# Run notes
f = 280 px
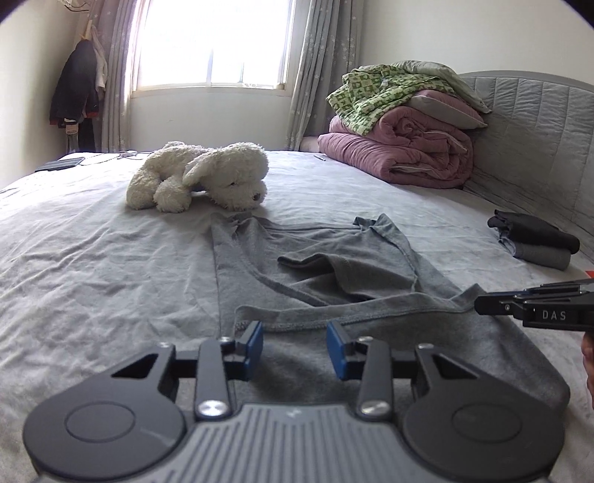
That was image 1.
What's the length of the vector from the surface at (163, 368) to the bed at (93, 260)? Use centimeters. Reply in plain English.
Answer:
A straight line from the surface at (163, 368) to the bed at (93, 260) would be 27.7 centimeters long.
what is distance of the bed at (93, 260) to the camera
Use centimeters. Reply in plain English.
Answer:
The bed at (93, 260) is at a depth of 26.5 centimeters.
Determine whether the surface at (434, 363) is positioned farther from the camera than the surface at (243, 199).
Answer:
no
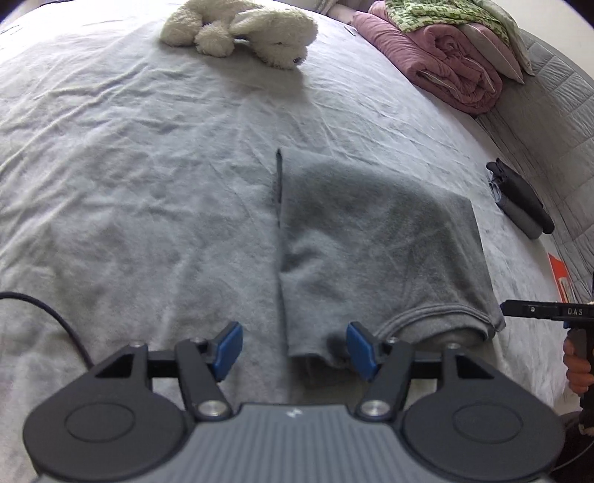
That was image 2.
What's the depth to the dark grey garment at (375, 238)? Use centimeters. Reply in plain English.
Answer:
The range from the camera to the dark grey garment at (375, 238) is 22.1 centimeters.
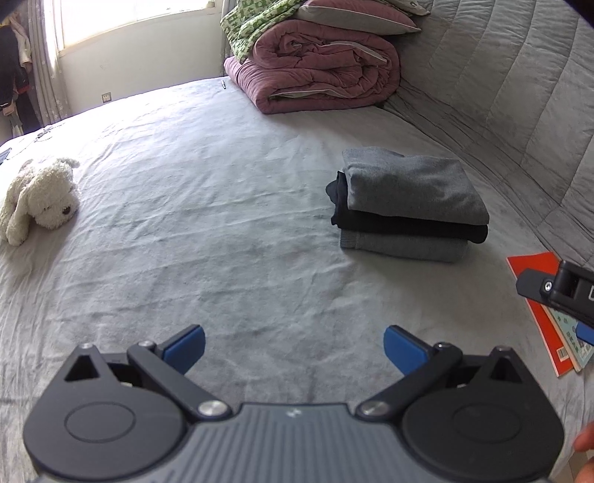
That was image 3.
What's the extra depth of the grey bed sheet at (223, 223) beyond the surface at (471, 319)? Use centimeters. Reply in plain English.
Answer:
Behind the surface at (471, 319), at a greater camera distance, sits the grey bed sheet at (223, 223), by 10.3 centimeters.
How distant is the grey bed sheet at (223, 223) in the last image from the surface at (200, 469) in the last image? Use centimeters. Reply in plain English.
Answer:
Going straight from the surface at (200, 469) in the last image to the grey bed sheet at (223, 223) in the last image covers 39.8 centimeters.
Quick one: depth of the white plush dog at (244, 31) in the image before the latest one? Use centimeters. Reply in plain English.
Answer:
The camera's distance to the white plush dog at (244, 31) in the image before the latest one comes out to 32.1 centimeters.
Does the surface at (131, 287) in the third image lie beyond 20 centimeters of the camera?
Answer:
yes
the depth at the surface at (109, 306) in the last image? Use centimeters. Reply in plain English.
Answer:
In camera coordinates, the surface at (109, 306) in the last image has a depth of 30.5 centimeters.
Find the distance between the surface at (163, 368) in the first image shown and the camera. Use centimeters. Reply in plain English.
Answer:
The surface at (163, 368) in the first image shown appears at a camera distance of 7.2 centimeters.
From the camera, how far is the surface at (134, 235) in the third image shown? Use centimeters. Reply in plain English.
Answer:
The camera's distance to the surface at (134, 235) in the third image shown comes out to 39.4 centimeters.
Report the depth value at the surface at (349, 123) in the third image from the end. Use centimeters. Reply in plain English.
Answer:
The surface at (349, 123) in the third image from the end has a depth from the camera of 101.5 centimeters.
